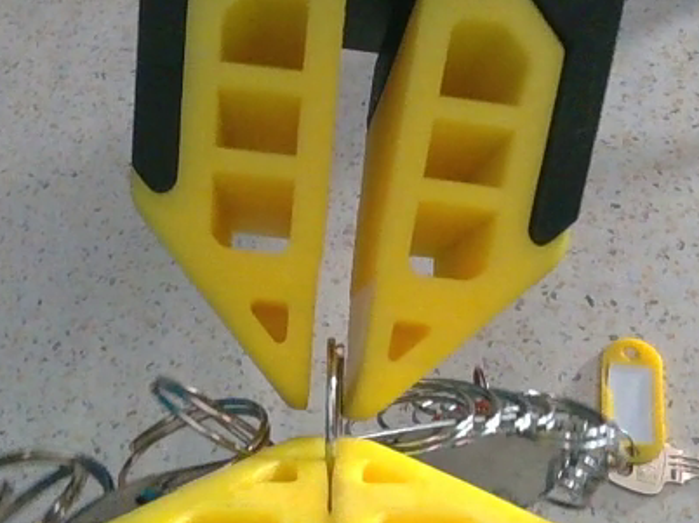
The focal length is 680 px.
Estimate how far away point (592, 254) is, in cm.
29.1
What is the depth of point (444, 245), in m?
0.100
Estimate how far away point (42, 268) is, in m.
0.350
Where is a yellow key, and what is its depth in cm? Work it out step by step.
Pixel: (632, 376)
Opposite edges: (632, 339), (632, 463)
Size in the image = 463 - 339 = 124 px
Actual size ≈ 4.7 cm
Distance = focal length · actual size / size in the image = 680 · 4.7 / 124 = 25.8 cm
